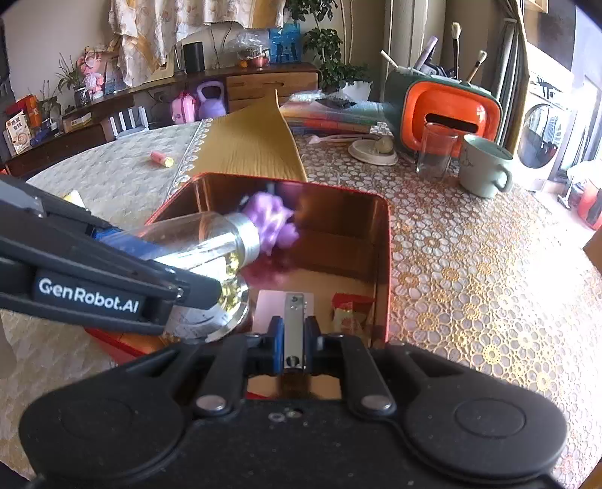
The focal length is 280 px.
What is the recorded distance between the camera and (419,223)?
1.015 feet

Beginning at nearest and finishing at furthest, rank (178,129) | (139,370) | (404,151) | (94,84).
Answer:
(139,370), (404,151), (178,129), (94,84)

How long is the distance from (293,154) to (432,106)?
240mm

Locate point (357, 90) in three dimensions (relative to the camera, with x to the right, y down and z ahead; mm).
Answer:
(359, -968, 1401)

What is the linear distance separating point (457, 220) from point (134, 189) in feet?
1.499

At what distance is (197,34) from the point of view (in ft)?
4.216

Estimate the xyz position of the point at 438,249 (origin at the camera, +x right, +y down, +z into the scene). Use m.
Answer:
(0.157, -0.008, 0.278)

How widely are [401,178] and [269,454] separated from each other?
0.409 meters

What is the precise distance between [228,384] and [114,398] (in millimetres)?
29

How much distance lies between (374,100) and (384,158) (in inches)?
57.06

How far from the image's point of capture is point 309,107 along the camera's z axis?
0.483 metres

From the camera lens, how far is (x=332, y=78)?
131.4 cm

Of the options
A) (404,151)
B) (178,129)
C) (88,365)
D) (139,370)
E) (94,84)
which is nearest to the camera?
(139,370)

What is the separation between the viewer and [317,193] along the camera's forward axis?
9.55 inches

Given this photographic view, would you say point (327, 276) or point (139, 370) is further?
point (327, 276)

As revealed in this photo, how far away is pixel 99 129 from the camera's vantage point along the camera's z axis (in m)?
1.342

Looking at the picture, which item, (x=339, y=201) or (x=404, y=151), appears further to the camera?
(x=404, y=151)

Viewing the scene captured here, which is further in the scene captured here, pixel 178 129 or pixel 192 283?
pixel 178 129

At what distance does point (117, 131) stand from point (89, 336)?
1.897 meters

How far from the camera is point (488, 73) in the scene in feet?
3.024

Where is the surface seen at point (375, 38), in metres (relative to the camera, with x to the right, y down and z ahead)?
(0.485, -1.326, 1.270)

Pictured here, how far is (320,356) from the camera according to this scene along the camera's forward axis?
0.094 metres

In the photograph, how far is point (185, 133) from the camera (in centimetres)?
52.3
